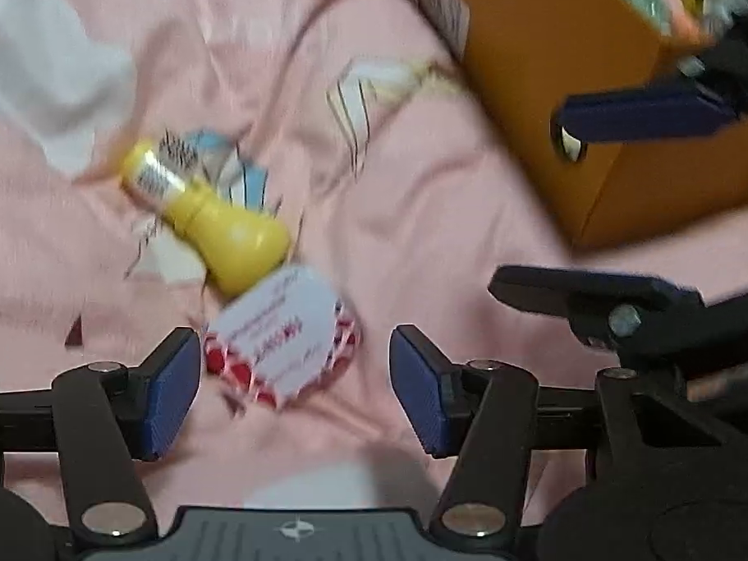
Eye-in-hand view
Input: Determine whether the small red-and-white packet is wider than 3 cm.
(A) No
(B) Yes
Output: B
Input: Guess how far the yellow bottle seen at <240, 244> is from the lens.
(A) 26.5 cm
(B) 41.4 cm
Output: A
